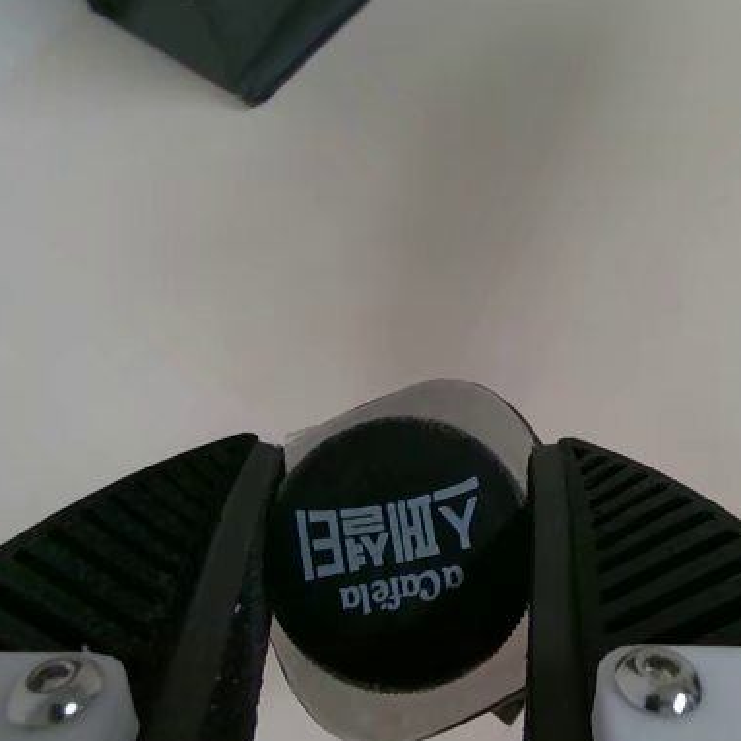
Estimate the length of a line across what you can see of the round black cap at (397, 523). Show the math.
Real size ≈ 3.8 cm
Edge pixels: (397, 418), (397, 689)
Size in pixels = 689 - 418 = 271 px
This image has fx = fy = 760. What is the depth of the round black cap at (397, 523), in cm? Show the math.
Distance = focal length × real size / size in pixels = 760 × 3.8 / 271 = 10.7 cm
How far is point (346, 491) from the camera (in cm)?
10.8
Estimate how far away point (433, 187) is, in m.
0.401
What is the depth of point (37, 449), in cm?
35.7
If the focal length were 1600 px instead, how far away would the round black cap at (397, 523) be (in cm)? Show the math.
Distance = focal length × real size / size in pixels = 1600 × 3.8 / 271 = 22.4 cm
